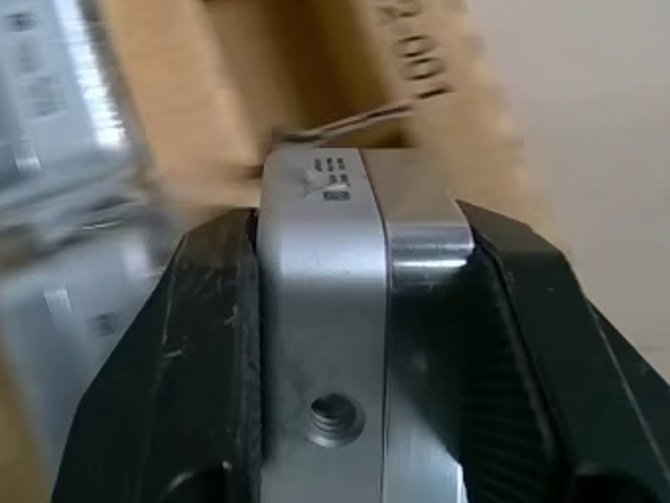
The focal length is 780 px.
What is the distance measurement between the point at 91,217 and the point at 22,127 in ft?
0.06

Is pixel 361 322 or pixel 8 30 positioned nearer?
pixel 361 322

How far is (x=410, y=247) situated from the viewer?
79mm

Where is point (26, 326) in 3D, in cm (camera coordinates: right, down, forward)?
(-4.5, 1.1, 11.2)

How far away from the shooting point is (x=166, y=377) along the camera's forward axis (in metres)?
0.07

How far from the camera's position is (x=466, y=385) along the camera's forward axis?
8.3 cm

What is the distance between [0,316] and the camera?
0.371ft

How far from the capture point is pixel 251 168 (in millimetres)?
127

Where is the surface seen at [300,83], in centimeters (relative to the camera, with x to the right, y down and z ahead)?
(-0.7, -3.6, 16.3)

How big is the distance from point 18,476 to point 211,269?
0.06m

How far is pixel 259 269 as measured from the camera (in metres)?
0.08

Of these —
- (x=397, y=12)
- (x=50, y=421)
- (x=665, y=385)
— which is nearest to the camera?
(x=665, y=385)

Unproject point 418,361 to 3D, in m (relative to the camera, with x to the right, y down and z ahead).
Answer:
(0.008, 0.011, 0.082)

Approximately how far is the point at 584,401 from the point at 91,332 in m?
0.07

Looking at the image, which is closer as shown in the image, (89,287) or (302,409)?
(302,409)

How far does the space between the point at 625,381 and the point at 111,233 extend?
74 mm

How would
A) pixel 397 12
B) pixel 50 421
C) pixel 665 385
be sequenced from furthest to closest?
pixel 397 12 > pixel 50 421 > pixel 665 385

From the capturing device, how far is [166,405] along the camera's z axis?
0.06 metres

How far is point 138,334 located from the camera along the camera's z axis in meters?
0.07

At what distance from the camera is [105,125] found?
0.12m

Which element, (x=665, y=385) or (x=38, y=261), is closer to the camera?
(x=665, y=385)
